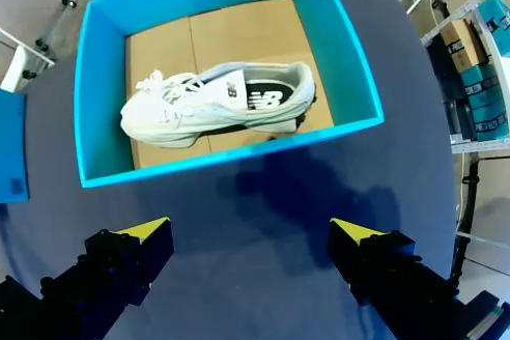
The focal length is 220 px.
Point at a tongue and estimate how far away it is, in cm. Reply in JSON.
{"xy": [226, 90], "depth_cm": 25.3}
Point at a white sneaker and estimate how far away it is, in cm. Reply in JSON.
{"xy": [262, 97], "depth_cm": 31.1}
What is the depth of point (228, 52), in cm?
36.1
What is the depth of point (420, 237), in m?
0.33
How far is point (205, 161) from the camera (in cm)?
21.0
